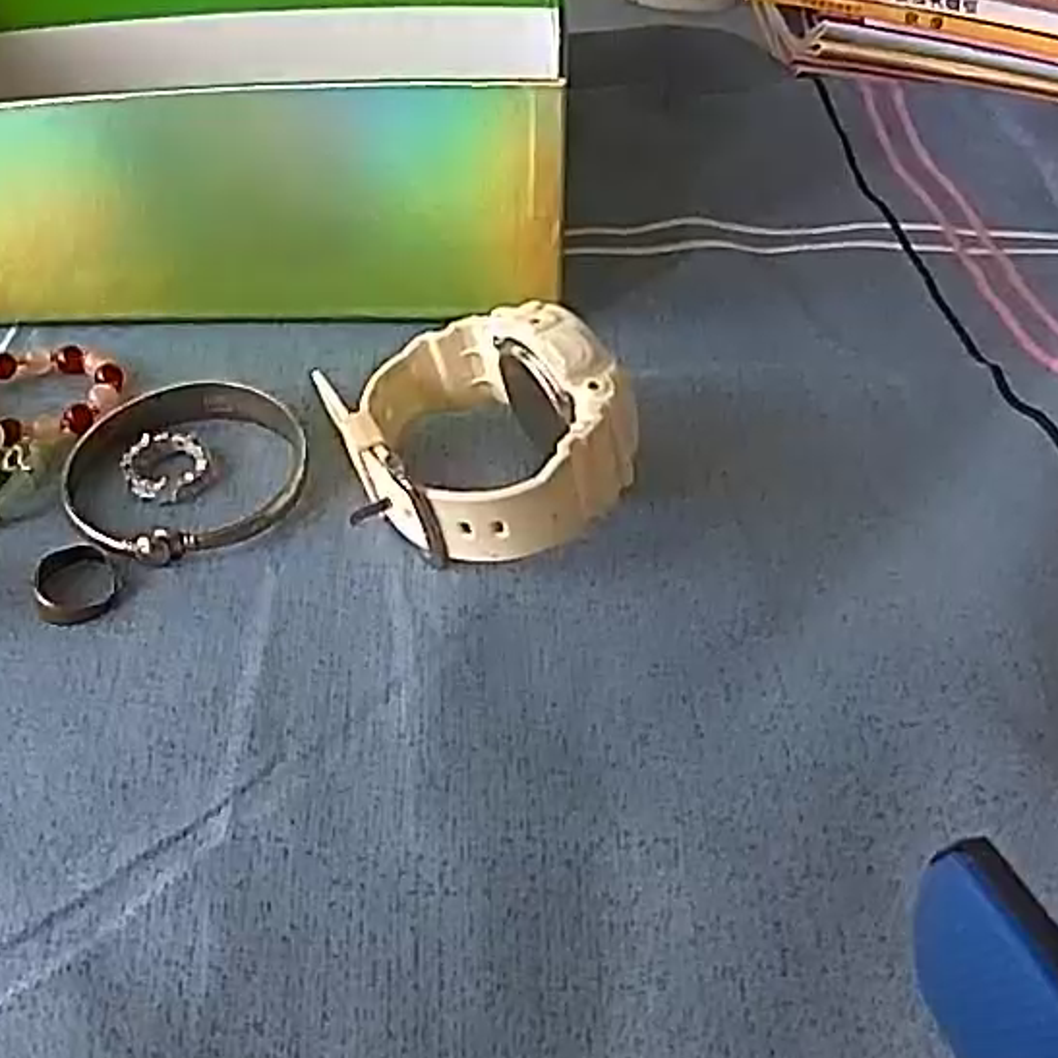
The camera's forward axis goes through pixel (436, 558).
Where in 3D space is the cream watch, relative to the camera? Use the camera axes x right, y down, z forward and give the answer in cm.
(2.4, -3.6, 26.3)
